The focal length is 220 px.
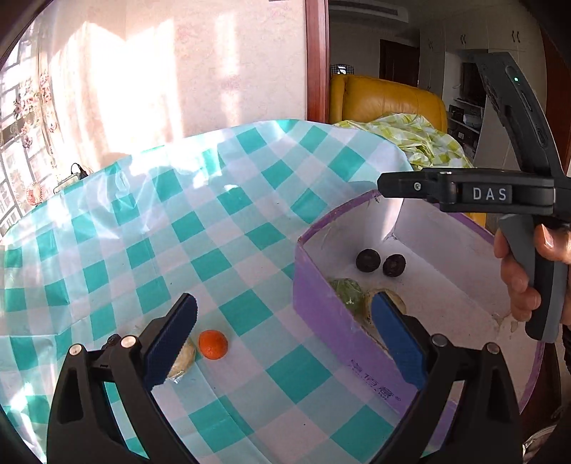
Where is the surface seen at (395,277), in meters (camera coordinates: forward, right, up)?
(0.316, 0.177, -0.068)

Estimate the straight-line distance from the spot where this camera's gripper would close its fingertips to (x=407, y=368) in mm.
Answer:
84

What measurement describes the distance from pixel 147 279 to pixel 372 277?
373 millimetres

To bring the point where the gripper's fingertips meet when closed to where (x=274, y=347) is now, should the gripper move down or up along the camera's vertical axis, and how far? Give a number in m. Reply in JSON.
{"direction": "down", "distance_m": 0.102}

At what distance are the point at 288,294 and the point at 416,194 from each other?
22.7 cm

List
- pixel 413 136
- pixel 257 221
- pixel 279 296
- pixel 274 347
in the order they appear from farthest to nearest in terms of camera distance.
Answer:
pixel 413 136, pixel 257 221, pixel 279 296, pixel 274 347

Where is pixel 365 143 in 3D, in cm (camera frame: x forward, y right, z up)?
(36.5, 15.1, 16.9)

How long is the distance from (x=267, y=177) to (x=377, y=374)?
42.3 cm

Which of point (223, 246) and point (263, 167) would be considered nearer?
point (223, 246)

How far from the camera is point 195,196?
439mm

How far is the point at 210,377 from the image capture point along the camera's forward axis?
209 mm

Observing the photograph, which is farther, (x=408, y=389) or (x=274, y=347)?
(x=274, y=347)

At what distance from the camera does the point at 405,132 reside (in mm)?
893

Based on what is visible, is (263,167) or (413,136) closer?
(263,167)

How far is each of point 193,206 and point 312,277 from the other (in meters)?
0.331

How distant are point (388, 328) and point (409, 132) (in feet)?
3.702

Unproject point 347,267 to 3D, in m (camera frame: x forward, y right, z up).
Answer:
(0.333, 0.099, -0.052)

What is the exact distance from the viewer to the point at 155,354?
0.064 metres

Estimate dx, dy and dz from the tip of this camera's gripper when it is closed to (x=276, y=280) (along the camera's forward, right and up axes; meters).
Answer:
(0.193, -0.012, -0.034)

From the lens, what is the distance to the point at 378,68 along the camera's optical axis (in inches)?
128.12

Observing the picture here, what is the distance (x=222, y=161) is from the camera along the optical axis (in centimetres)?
46.3

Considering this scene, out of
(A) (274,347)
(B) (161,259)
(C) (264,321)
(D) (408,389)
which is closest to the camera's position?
(D) (408,389)

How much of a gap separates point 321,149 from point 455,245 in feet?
1.037

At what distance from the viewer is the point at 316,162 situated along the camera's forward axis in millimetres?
427

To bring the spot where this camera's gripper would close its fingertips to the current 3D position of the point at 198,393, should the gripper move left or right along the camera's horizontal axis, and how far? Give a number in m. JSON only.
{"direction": "left", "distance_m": 0.100}

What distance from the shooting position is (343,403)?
18.4 centimetres

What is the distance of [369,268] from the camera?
12.23 inches
